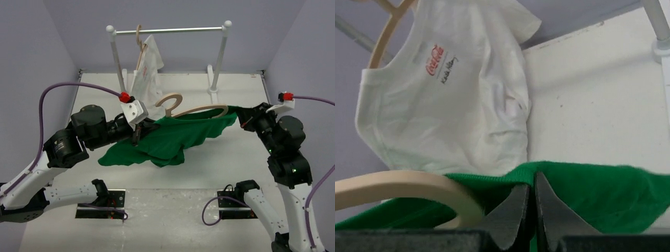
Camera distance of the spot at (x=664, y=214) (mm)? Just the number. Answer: 414
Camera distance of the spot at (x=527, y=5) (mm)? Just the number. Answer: 736
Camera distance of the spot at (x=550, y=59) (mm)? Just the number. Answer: 731
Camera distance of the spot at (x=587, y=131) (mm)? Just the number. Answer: 568
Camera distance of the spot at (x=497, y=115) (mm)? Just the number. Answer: 608
